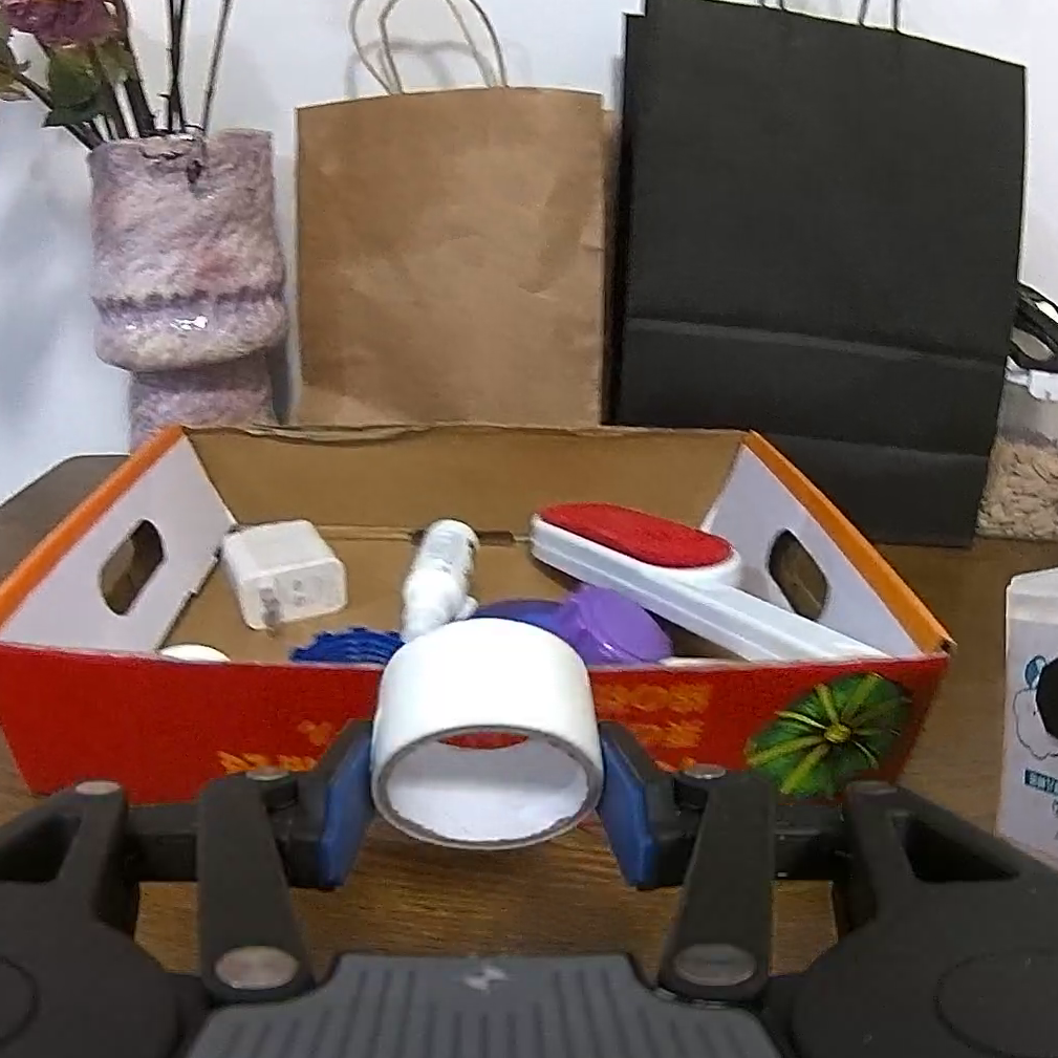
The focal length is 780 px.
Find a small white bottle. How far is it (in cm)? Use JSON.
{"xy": [437, 582], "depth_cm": 35.3}
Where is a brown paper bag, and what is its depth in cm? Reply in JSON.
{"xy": [449, 213], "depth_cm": 45.6}
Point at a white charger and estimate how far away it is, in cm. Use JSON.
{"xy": [285, 573], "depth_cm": 35.4}
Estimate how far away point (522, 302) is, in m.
0.47
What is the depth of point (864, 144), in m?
0.37
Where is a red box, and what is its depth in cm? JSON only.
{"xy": [82, 691], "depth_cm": 22.1}
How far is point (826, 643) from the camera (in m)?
0.25
